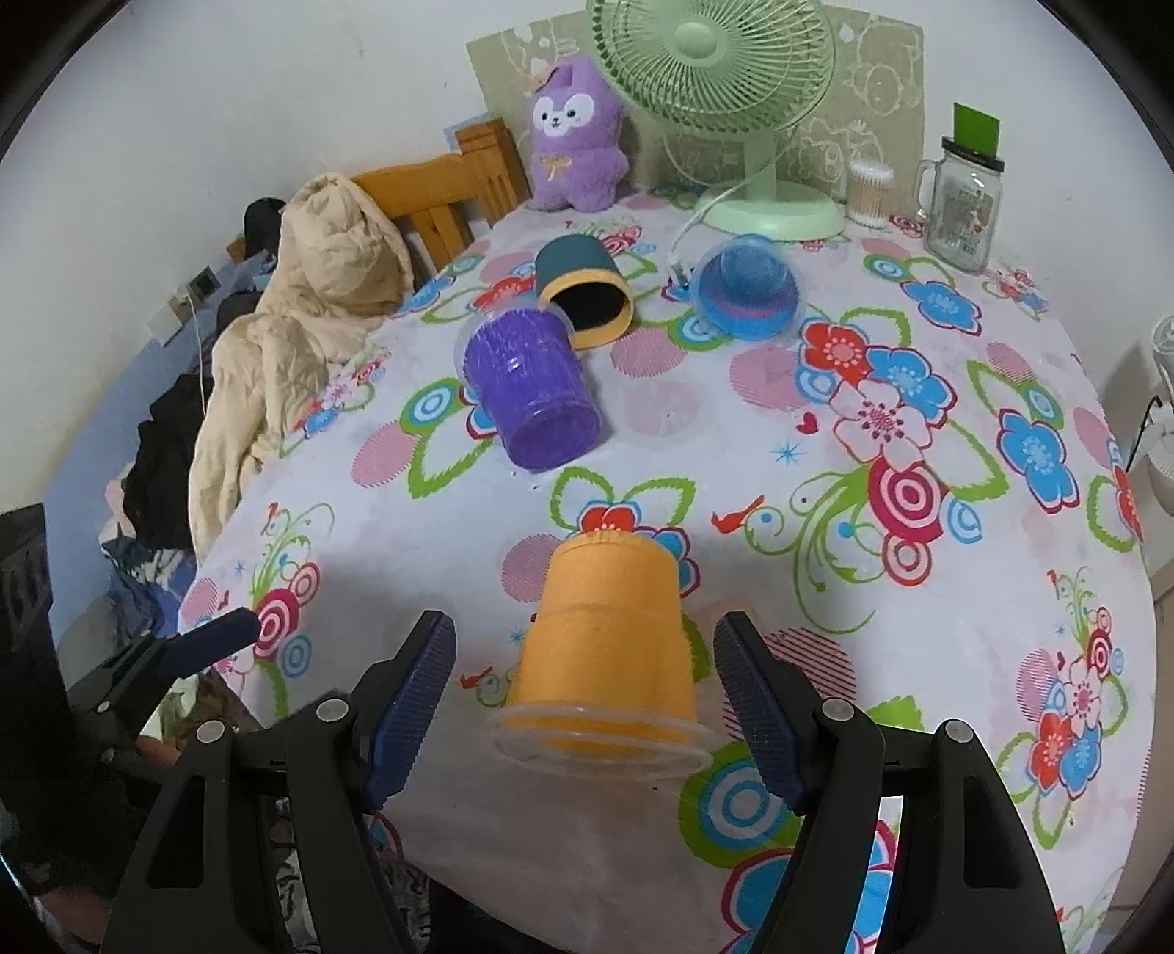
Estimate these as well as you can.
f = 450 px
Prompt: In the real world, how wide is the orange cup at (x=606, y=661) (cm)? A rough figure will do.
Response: 6 centimeters.

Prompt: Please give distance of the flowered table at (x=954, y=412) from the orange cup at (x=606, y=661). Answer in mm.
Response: 273 millimeters.

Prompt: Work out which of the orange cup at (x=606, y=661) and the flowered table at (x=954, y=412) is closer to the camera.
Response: The orange cup.

